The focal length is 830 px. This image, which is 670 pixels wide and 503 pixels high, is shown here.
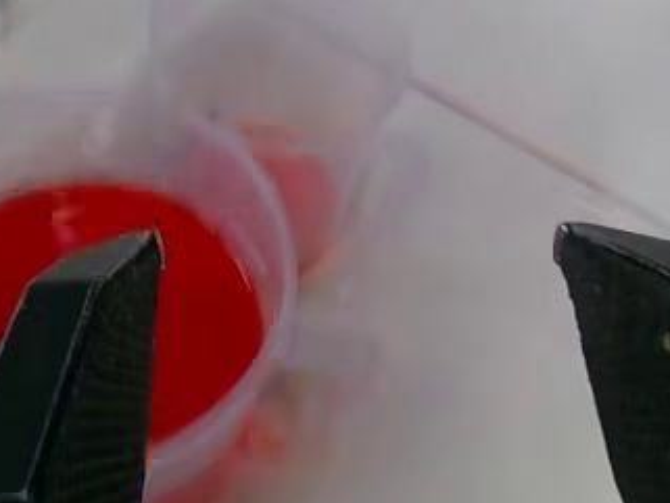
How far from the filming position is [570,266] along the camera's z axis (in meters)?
0.104

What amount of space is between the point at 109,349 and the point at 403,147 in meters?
0.271

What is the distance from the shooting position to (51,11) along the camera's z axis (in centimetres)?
33.5

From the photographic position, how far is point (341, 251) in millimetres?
301

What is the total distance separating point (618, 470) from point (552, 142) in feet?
0.925

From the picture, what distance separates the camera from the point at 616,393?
90mm

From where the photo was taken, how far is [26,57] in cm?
31.9

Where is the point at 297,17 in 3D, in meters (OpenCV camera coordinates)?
(-0.017, -0.104, 0.365)

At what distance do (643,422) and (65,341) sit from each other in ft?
0.180

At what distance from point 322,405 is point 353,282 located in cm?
4.9

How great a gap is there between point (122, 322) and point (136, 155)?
132 millimetres

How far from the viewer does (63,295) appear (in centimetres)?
7.4

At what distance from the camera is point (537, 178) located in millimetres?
344

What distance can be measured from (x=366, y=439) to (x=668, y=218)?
170 mm

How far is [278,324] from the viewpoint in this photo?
0.628ft

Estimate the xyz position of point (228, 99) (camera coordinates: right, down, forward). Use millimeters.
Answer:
(-43, -61, 331)

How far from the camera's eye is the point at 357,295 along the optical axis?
0.291 m

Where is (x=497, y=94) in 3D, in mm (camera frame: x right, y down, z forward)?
(71, -69, 366)
